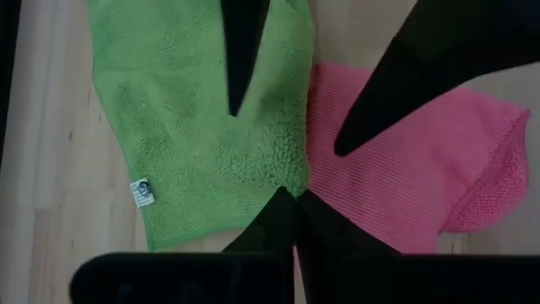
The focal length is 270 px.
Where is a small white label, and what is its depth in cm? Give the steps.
Pixel: (141, 189)
Opposite edges: (138, 181), (146, 204)
Size in the image = √((146 − 138)² + (204 − 181)²) = 24 px
Actual size ≈ 2.0 cm
Distance from the camera = focal length × actual size ÷ size in the image = 270 × 2.0 ÷ 24 = 22.5 cm
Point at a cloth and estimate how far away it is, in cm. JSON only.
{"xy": [214, 159], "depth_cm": 18.6}
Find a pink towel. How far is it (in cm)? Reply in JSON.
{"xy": [432, 181], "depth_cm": 18.3}
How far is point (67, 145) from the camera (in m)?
0.231
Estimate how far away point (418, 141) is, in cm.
18.5
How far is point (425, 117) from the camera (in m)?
0.187
